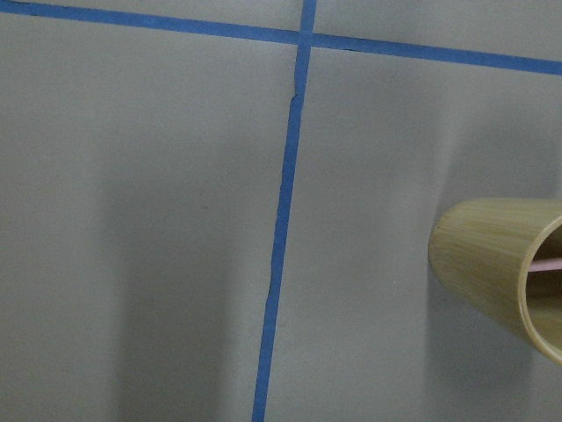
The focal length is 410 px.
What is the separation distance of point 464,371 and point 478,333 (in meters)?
0.032

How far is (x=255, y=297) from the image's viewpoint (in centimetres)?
32.5

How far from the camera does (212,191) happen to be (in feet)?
1.052

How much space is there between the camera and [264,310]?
1.067 feet

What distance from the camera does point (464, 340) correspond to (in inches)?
12.75

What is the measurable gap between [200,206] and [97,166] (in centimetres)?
8.7

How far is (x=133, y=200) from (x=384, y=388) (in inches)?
9.87

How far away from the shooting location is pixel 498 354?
1.063 ft

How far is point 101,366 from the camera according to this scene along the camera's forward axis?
1.082 feet

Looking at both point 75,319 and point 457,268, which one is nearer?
point 457,268

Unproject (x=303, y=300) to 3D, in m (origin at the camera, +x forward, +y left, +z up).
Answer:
(0.324, -0.017, -0.072)

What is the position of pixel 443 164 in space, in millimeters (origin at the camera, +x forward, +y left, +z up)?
(316, -126, 35)

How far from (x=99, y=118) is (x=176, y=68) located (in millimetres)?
72

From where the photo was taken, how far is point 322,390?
32.8 cm

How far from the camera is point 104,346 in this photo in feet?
1.079

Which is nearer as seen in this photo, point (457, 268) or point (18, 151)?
point (457, 268)

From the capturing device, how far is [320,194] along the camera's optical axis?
319mm

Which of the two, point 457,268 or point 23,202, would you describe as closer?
point 457,268

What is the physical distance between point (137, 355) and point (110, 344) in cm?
2.4

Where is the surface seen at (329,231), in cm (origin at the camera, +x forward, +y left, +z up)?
(32.1, -3.8, -1.7)

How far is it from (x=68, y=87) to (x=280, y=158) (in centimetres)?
17.5
